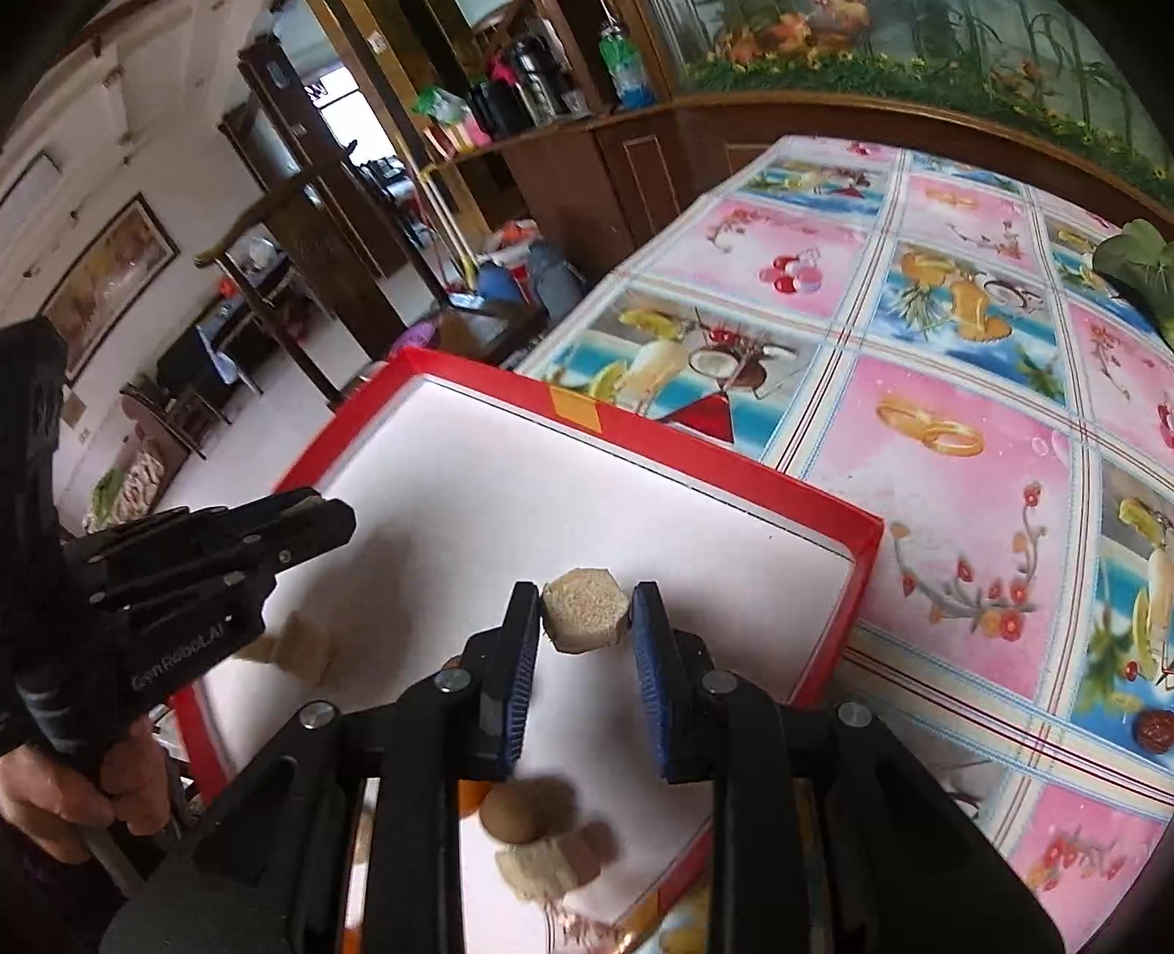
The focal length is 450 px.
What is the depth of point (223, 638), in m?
0.08
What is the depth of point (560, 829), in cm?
11.1
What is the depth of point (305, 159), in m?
2.19
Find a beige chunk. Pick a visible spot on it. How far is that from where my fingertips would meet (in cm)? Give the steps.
Where the fingertips would meet: pixel (585, 608), depth ~ 12.9 cm
Beige chunk: pixel (585, 604), depth ~ 11.7 cm
Ahead = object depth - fingertip depth = 11.7 - 12.9 = -1.2 cm
Right of the fingertips ~ 0.0 cm
Down from the fingertips ~ -0.4 cm
Straight-line distance = sqrt(ahead**2 + right**2 + down**2) = sqrt((-1.2)**2 + 0.0**2 + (-0.4)**2) = 1.3 cm
